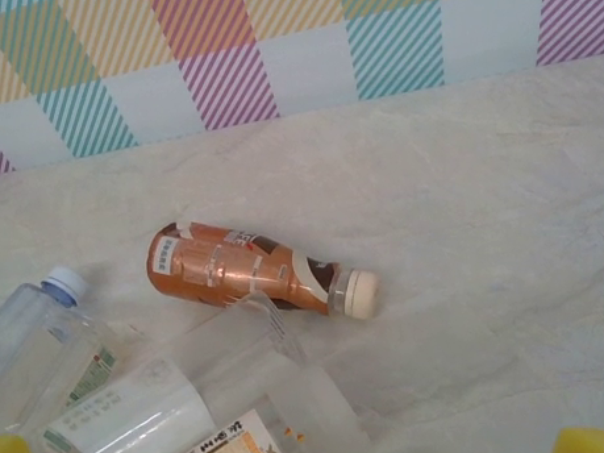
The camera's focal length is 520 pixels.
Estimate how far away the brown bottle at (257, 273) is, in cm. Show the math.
Physical size ≈ 16.5 cm
Opposite edges: (147, 253), (376, 295)
Apparent size = √((376 − 147)² + (295 − 253)²) = 233 px
Distance = focal length × physical size ÷ apparent size = 520 × 16.5 ÷ 233 = 36.8 cm
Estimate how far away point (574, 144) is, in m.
0.41
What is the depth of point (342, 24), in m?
0.49
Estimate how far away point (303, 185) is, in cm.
47.1
